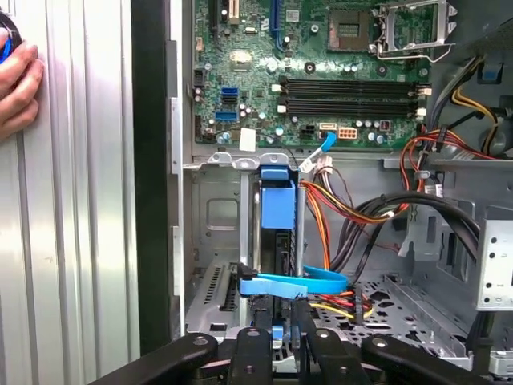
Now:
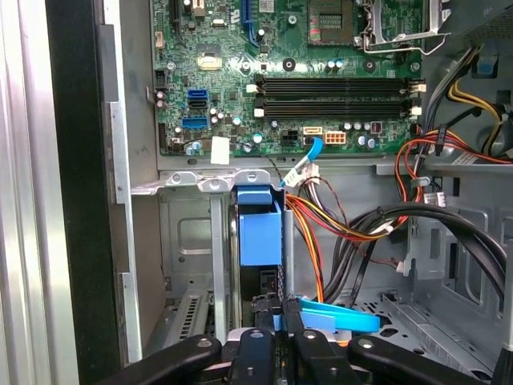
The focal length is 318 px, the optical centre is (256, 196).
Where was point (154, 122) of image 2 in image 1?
[191, 114]
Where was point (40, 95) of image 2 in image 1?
[97, 88]
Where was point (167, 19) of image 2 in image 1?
[206, 26]
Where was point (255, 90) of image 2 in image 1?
[279, 89]
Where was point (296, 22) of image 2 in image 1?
[318, 31]
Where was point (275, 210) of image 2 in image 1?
[290, 186]
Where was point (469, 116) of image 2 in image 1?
[472, 118]
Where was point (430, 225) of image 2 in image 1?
[428, 213]
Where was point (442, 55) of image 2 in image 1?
[450, 62]
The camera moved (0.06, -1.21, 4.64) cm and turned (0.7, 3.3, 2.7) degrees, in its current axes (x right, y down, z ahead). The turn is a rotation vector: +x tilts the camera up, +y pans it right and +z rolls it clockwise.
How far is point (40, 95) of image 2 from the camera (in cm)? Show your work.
Match in image 1: (97, 88)
Lens distortion: small
Corrected for the turn = (97, 88) rotated by (-0.7, -3.3, -2.7) degrees = (69, 97)
Disparity in x = 69 − 40 = 29 px
Pixels from centre = 69 − 256 = -187 px
Depth = (focal length × move right − pixels from centre × move ahead) ÷ disparity = (318 × 0.06 − (-187) × 4.64) ÷ 29 = (19.08 − (-867.68)) ÷ 29 = 886.76 ÷ 29 = 30.6 cm
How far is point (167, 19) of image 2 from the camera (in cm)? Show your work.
Match in image 1: (206, 26)
Lens distortion: small
Corrected for the turn = (206, 26) rotated by (-0.7, -3.3, -2.7) degrees = (179, 32)
Disparity in y = 32 − 19 = 13 px
Pixels from centre = 32 − 196 = -164 px
Depth = (focal length × move down − pixels from centre × move ahead) ÷ disparity = (318 × (-1.21) − (-164) × 4.64) ÷ 13 = (-384.78 − (-760.96)) ÷ 13 = 376.18 ÷ 13 = 28.9 cm
